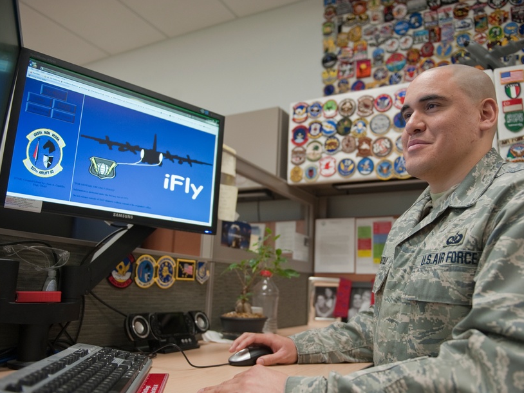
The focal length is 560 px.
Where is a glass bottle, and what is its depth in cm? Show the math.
Location: (267, 301)
Opposite edges: (263, 270), (271, 333)
Size in pixels = sqrt((271 - 263)**2 + (333 - 270)**2) = 64 px
Actual size ~ 19.6 cm
Depth = focal length * actual size / size in pixels = 560 * 19.6 / 64 = 171.5 cm
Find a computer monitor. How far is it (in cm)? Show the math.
Location: (101, 172)
Opposite edges: (21, 363), (137, 87)
Size in pixels = sqrt((137 - 21)**2 + (363 - 87)**2) = 299 px
Actual size ~ 63.0 cm
Depth = focal length * actual size / size in pixels = 560 * 63.0 / 299 = 118.0 cm
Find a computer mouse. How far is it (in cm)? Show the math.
Location: (248, 355)
Opposite edges: (229, 362), (271, 348)
Size in pixels = sqrt((271 - 229)**2 + (362 - 348)**2) = 44 px
Actual size ~ 9.4 cm
Depth = focal length * actual size / size in pixels = 560 * 9.4 / 44 = 119.6 cm
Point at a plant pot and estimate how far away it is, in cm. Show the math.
Location: (241, 325)
Opposite edges: (223, 327), (264, 323)
Size in pixels = sqrt((264 - 223)**2 + (327 - 323)**2) = 41 px
Actual size ~ 11.3 cm
Depth = focal length * actual size / size in pixels = 560 * 11.3 / 41 = 154.3 cm
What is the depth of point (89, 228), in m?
1.355
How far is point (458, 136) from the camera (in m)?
1.239
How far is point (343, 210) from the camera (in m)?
2.338
